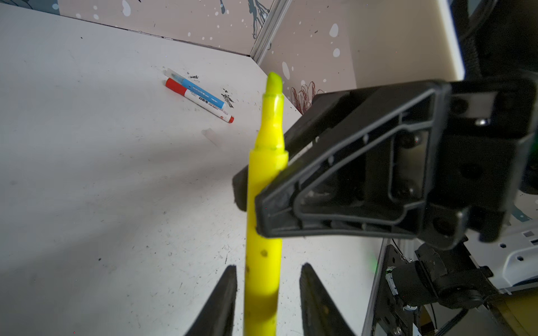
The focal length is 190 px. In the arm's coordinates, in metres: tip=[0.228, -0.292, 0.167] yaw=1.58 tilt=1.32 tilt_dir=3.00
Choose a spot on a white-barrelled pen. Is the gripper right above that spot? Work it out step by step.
White-barrelled pen: pixel (203, 102)
Where the gripper would land: (266, 273)
Gap right in the image ~ -0.069 m
Gap up in the image ~ 0.337 m
Image right, in the arm's axes = (cos(yaw), sin(yaw)) = (cos(1.58), sin(1.58)) = (-0.009, 1.000)
Image up, in the arm's axes = (-sin(yaw), cos(yaw)) = (-1.000, -0.009)
Move = gap right * image right + gap up * image up = -0.069 * (-0.009, 1.000) + 0.337 * (-1.000, -0.009) = (-0.336, -0.072) m
Goal = tip + move = (0.228, -0.292) + (-0.336, -0.072) = (-0.108, -0.364) m
Length of the move = sqrt((-0.336)**2 + (-0.072)**2) = 0.344 m
Lined up (within 0.02 m)? 0.344 >= 0.02, so no
